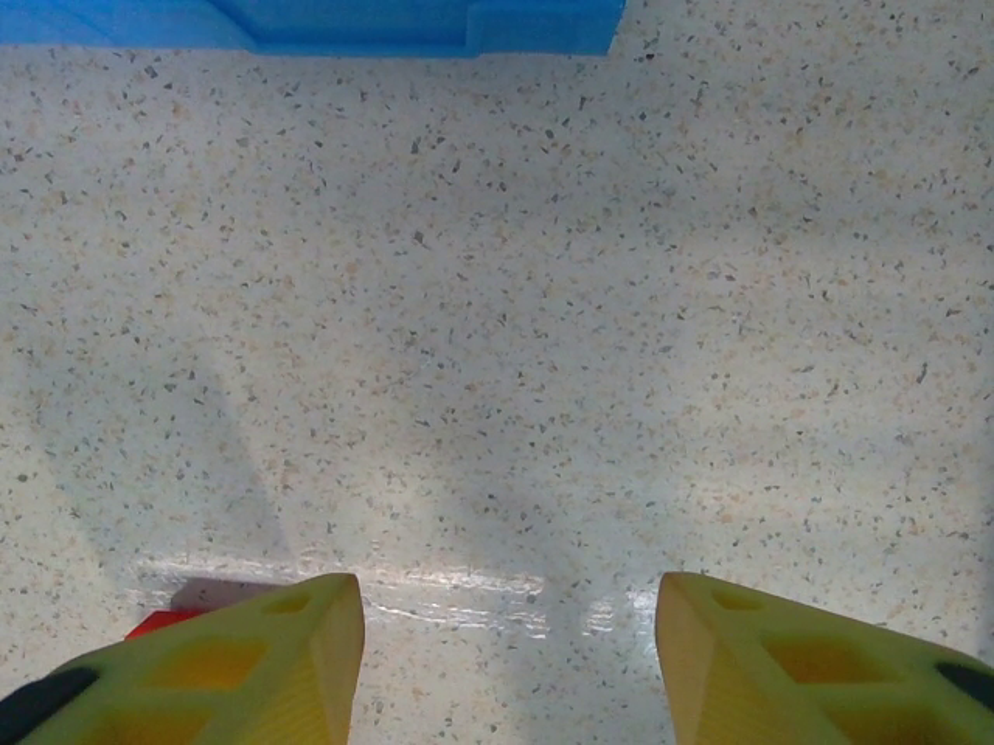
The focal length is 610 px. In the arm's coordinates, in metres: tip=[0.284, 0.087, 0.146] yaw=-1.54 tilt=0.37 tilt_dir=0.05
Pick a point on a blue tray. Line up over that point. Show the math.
Blue tray: pixel (274, 27)
Where the gripper would land: (509, 439)
Error right in the picture ≈ -0.067 m
Error up in the picture ≈ 0.131 m
Picture right, in the arm's axes = (cos(yaw), sin(yaw)) = (cos(-1.54), sin(-1.54)) = (0.031, -1.000)
Picture up, in the arm's axes = (-sin(yaw), cos(yaw)) = (1.000, 0.031)
Move = error right × picture right + error up × picture up = -0.067 × (0.031, -1.000) + 0.131 × (1.000, 0.031) = (0.129, 0.071) m
Goal = tip + move = (0.284, 0.087) + (0.129, 0.071) = (0.413, 0.158) m
Distance to move = √(0.129² + 0.071²) = 0.147 m
Lined up before moving (within 0.02 m)? 0.147 ≥ 0.02, so no
